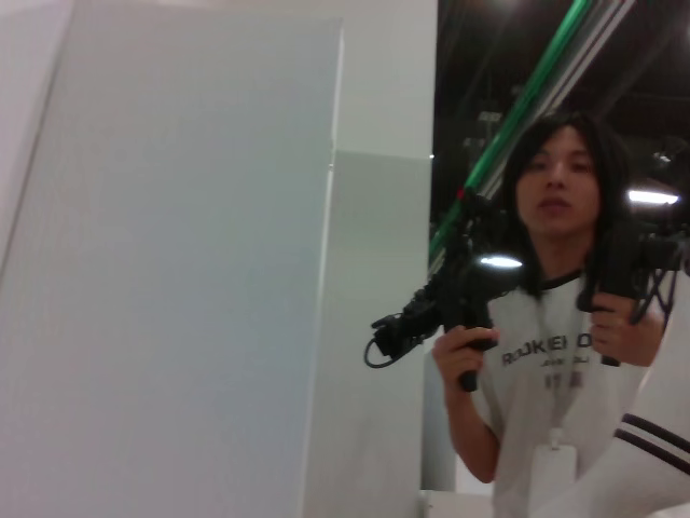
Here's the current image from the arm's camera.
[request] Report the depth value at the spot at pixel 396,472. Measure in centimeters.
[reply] 187.3 cm.
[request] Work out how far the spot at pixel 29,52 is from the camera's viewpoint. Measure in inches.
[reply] 33.2 in.
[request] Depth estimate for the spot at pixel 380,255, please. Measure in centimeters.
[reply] 205.2 cm.
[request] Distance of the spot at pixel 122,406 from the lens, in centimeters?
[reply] 76.9 cm.
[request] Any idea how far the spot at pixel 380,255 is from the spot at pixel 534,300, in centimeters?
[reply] 93.2 cm.
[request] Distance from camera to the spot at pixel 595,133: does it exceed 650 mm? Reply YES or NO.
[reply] YES.
